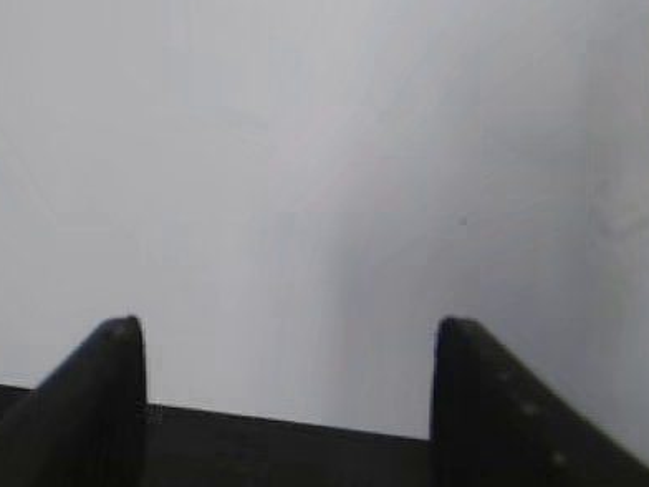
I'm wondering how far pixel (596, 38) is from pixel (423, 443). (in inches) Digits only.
6.3

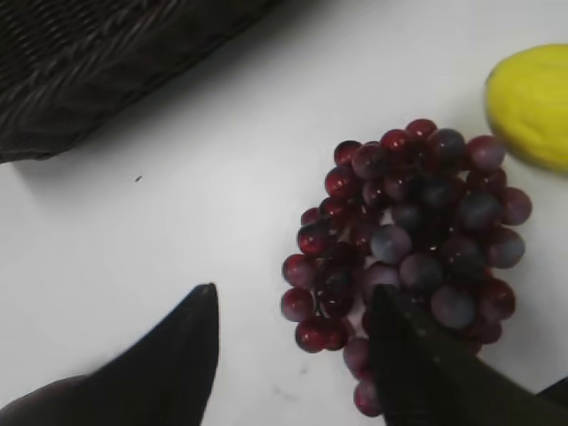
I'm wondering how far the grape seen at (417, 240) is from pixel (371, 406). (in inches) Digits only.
3.7

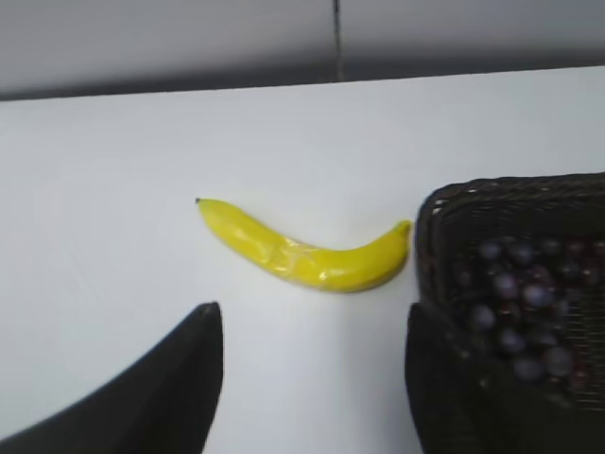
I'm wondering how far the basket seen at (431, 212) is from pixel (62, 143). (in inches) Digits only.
14.5

